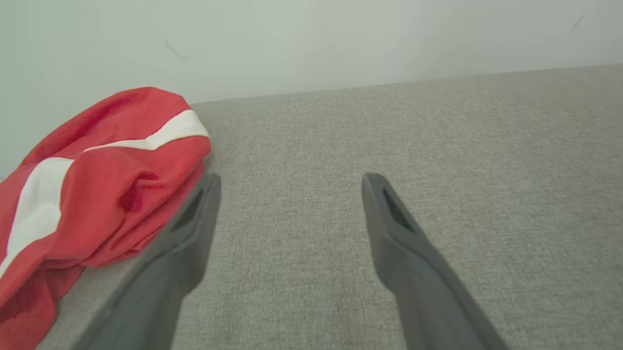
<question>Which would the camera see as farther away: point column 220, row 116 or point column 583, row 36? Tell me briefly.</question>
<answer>I think point column 583, row 36.</answer>
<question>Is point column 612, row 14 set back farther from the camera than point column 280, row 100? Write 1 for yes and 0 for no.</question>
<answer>1</answer>
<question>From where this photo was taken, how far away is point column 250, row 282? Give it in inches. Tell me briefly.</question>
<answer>Looks like 6.9 in.</answer>
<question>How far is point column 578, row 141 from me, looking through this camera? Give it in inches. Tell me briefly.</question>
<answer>9.1 in.</answer>
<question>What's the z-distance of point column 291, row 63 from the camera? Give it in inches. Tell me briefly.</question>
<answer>About 19.2 in.</answer>
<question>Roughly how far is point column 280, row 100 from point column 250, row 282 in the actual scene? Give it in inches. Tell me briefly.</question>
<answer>Looks like 8.3 in.</answer>
